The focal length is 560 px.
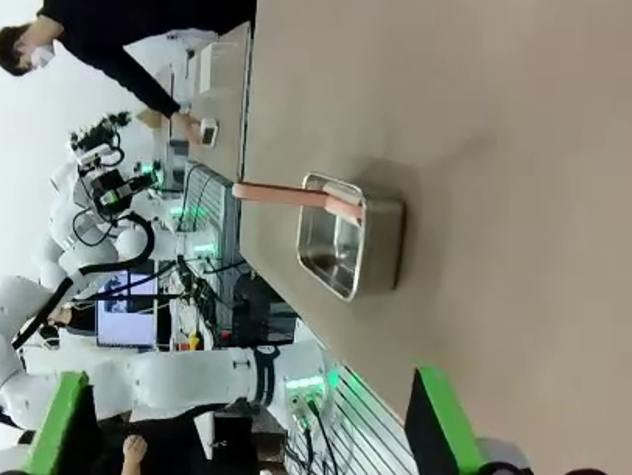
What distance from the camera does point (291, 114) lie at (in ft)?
3.129

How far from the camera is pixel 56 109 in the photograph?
13.719ft

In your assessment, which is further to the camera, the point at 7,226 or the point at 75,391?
the point at 7,226

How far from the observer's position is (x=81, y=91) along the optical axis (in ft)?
13.851

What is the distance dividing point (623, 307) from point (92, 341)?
137.37 inches

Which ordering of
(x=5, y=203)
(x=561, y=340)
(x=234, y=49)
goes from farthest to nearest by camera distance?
(x=5, y=203) → (x=234, y=49) → (x=561, y=340)

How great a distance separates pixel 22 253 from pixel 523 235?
467.4 cm

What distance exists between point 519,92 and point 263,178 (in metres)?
0.707

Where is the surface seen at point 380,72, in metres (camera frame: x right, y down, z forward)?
(0.081, -0.200, 0.668)

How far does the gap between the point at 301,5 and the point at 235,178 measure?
1.253 m

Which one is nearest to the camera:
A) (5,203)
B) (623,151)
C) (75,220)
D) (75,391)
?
(75,391)

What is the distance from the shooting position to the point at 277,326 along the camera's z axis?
239.6 cm

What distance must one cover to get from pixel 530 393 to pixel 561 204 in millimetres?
152

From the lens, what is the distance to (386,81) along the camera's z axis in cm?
65.2

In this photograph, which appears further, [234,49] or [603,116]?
[234,49]

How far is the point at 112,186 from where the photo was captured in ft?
3.933

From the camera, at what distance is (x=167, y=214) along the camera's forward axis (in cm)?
307.8

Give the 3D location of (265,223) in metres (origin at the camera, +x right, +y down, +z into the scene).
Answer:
(-0.097, -0.027, 1.081)

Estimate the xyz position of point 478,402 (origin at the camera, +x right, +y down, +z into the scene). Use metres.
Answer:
(0.150, 0.149, 0.488)

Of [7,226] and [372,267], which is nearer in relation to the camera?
[372,267]

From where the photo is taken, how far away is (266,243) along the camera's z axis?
3.495 ft

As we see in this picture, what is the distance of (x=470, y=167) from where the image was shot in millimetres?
512

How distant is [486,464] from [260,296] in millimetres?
2299
